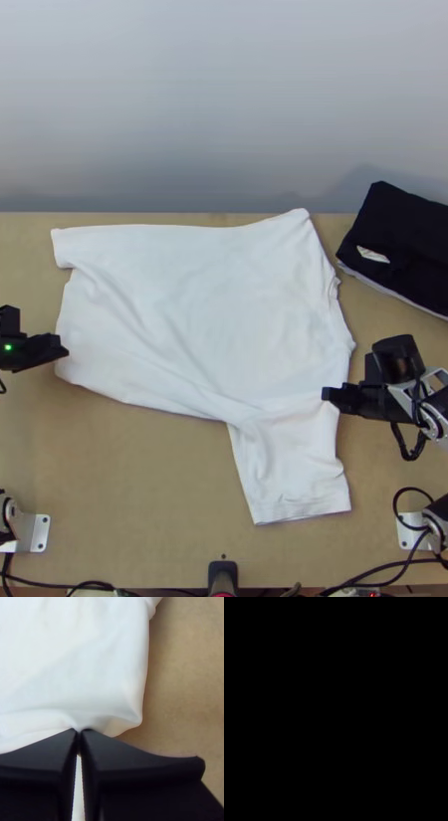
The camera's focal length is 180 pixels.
The depth of the t-shirt at (x=50, y=660) is 17.0 cm.
In this image, the depth of pixel (x=194, y=646) is roughly 13.9 cm.
Looking through the camera, pixel (x=66, y=744) is about 7.1 cm away.
In this image, the depth of pixel (x=36, y=680) is roughly 17.5 cm.
From where the picture was taken, pixel (x=126, y=659) is about 14.5 cm away.
